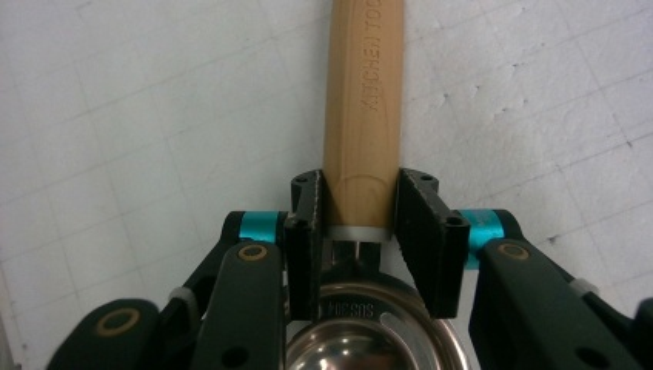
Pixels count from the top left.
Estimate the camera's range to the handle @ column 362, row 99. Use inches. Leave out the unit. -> 3.3
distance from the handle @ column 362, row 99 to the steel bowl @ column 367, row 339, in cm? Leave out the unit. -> 6.0
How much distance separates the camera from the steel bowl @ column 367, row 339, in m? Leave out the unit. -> 0.081
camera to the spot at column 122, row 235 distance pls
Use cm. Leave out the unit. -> 11.4
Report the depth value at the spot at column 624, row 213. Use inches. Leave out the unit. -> 4.1
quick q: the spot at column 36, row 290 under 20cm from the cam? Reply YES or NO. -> YES
